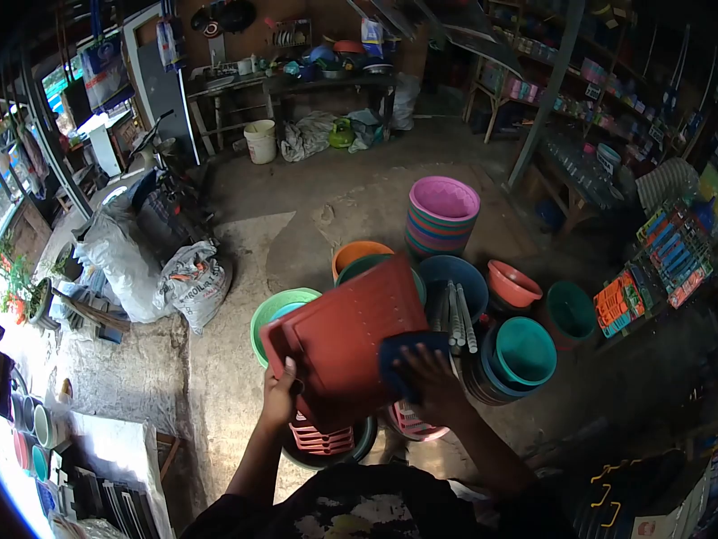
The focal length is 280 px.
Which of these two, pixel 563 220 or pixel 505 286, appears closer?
pixel 505 286

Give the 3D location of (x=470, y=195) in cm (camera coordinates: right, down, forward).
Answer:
(63.6, -42.6, 145.8)

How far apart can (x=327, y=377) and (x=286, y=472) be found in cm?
108.1

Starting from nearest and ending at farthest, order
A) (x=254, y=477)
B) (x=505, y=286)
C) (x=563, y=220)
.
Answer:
(x=254, y=477), (x=505, y=286), (x=563, y=220)

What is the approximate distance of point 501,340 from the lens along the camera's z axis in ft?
3.509

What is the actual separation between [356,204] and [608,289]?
1924 mm

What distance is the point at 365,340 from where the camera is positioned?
490 millimetres

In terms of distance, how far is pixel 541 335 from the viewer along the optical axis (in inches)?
41.85

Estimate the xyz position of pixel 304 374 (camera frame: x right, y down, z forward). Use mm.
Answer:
(-100, 190, 471)

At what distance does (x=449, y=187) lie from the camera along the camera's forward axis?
155.0cm

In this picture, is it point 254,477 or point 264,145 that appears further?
point 264,145

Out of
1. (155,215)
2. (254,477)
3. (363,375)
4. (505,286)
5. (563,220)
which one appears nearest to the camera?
(254,477)

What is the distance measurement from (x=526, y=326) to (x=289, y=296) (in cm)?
110.8

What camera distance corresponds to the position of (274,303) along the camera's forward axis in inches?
46.63

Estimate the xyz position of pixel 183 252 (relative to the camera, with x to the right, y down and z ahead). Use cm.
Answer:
(-108.6, -10.9, 146.6)

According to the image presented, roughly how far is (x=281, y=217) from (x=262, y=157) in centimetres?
73.8

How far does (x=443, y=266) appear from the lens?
1.415 metres

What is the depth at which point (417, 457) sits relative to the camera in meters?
1.145

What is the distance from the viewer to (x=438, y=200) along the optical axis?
5.272 feet

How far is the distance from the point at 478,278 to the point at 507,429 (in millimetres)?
904

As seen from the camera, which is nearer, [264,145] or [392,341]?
[392,341]

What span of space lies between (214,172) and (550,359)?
298.1 centimetres

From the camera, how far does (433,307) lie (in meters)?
1.231
